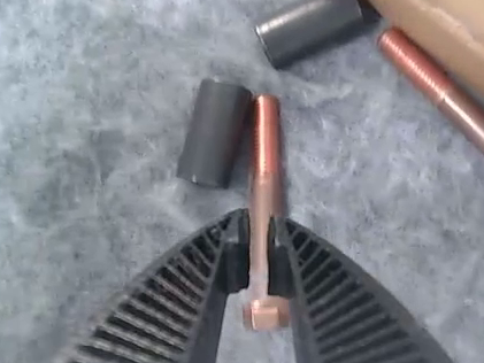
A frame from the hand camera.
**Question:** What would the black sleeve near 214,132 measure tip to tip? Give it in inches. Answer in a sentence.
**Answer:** At full length, the black sleeve near 214,132 measures close to 1.4 in.

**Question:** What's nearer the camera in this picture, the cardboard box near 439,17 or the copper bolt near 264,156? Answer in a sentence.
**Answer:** In the depth comparison of the cardboard box near 439,17 and the copper bolt near 264,156, the closer one is the cardboard box.

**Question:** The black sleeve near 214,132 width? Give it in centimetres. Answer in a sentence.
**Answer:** Width-wise, the black sleeve near 214,132 comes in at 2.1 cm.

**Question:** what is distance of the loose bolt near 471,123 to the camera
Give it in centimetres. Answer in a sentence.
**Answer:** The loose bolt near 471,123 sits 16.6 cm from the camera.

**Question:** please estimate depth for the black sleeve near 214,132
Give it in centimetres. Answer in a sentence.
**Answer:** In camera coordinates, the black sleeve near 214,132 has a depth of 17.8 cm.

